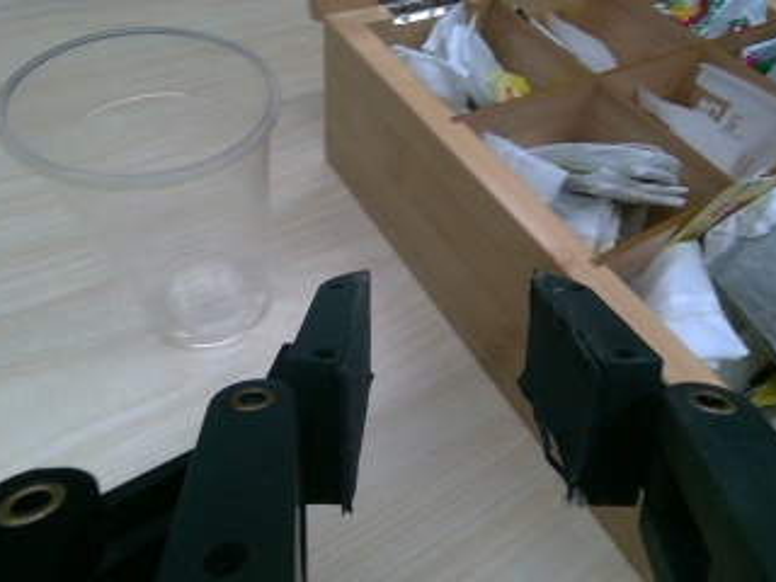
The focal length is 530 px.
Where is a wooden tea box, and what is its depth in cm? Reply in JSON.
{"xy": [474, 231], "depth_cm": 17.9}
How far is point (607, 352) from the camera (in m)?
0.08
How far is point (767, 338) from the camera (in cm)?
15.5
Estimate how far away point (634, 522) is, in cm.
16.3
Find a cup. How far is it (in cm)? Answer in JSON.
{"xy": [137, 112], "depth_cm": 17.3}
